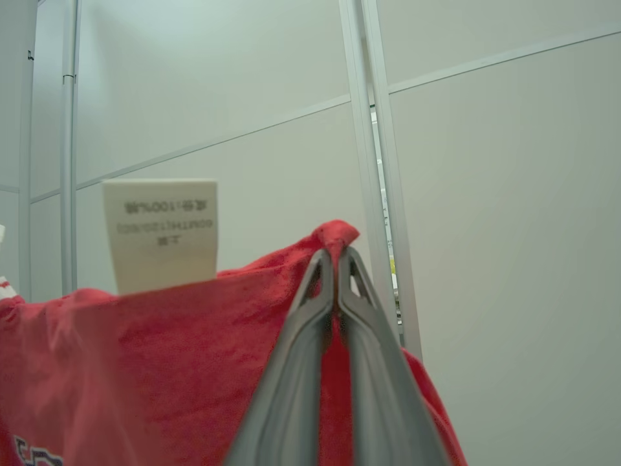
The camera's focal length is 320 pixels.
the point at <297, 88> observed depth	68.5 centimetres
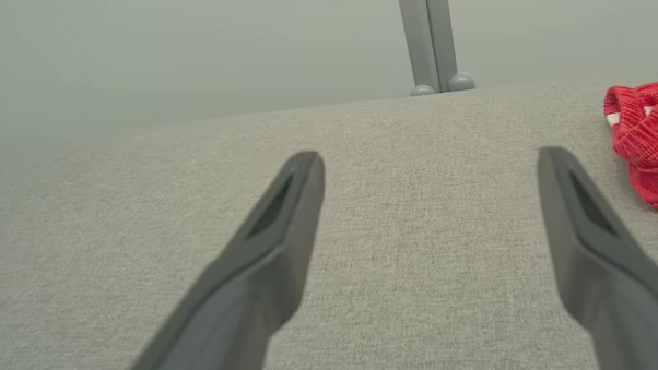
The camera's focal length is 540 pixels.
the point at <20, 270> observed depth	38.3 centimetres
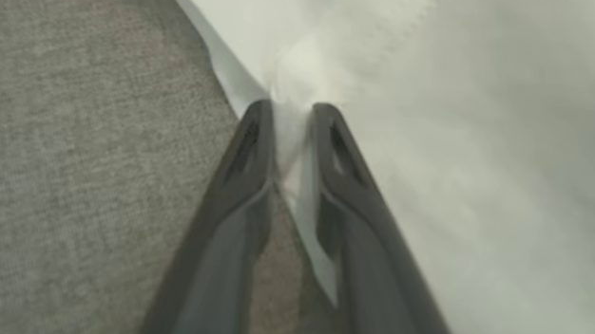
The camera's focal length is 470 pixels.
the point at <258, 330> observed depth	8.8 centimetres
